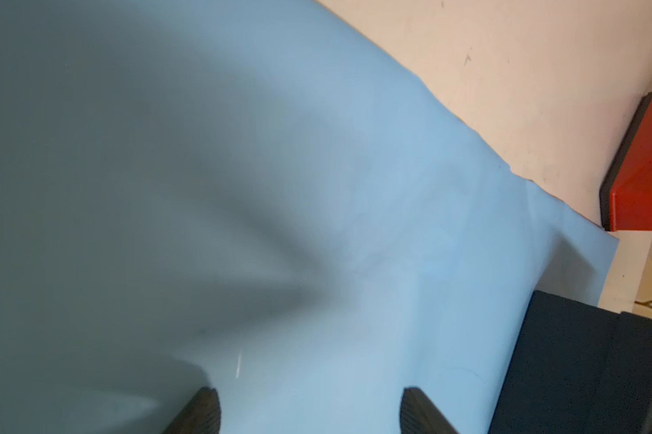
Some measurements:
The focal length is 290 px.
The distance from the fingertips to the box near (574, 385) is 21.0 centimeters.
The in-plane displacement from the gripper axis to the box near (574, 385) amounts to 17.9 centimeters right and 8.4 centimeters down.
